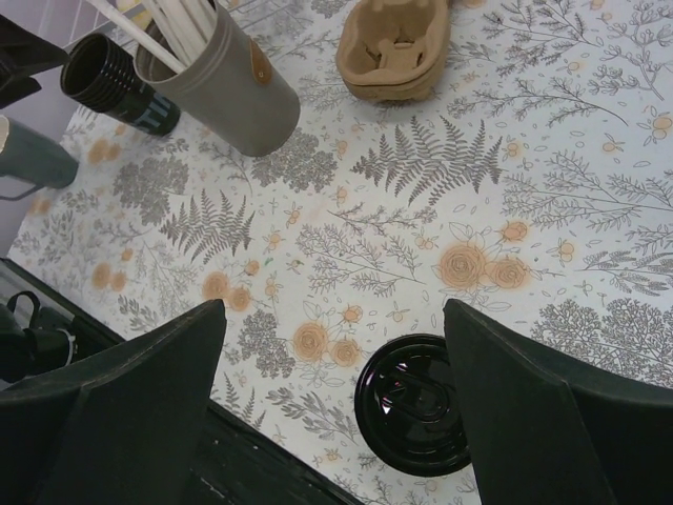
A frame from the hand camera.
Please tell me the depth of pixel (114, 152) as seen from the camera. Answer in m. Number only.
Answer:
0.653
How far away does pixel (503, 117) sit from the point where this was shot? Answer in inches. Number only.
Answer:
15.9
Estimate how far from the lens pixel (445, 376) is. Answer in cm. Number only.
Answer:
28.5
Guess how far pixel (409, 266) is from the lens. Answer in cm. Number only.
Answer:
40.7
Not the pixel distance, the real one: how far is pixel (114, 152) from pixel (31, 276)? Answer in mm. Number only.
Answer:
248
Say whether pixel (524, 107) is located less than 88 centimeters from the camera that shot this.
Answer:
Yes.
